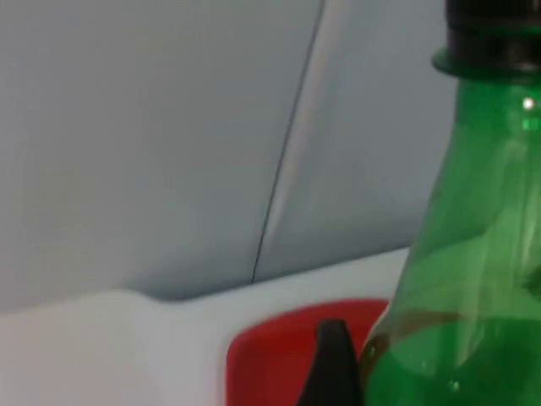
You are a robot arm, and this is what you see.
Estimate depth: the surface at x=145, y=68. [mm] Roughly 288 millimeters from the viewpoint.
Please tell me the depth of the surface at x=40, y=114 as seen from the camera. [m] It's about 0.287 meters away.
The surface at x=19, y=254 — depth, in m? It's roughly 0.366 meters from the lens.
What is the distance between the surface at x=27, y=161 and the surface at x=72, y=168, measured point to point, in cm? About 2.6 centimeters, straight-line.
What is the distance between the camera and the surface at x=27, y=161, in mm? It's roughly 309 millimeters from the lens.
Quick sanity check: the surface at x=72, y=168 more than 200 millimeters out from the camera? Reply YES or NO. YES
